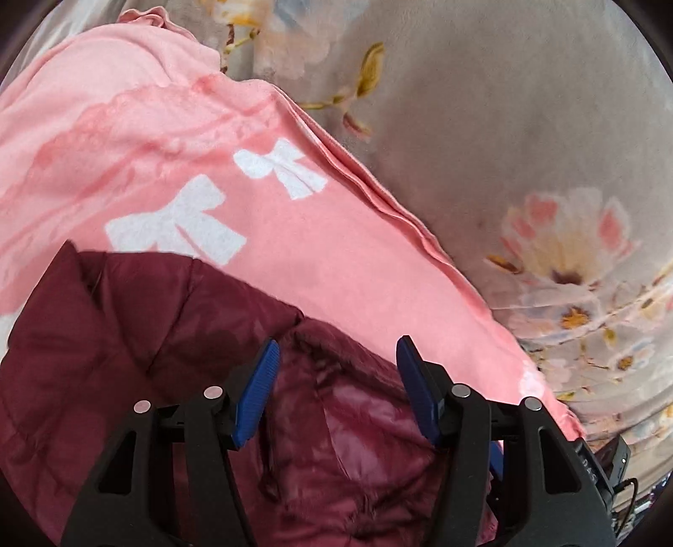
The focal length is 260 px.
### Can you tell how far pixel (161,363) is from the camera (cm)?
11.5 centimetres

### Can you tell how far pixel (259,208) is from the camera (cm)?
22.9 centimetres

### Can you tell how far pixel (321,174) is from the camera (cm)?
29.8 centimetres

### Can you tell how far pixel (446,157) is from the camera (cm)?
24.6 centimetres

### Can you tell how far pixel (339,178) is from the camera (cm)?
30.9 centimetres

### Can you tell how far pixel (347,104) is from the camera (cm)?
26.0 centimetres

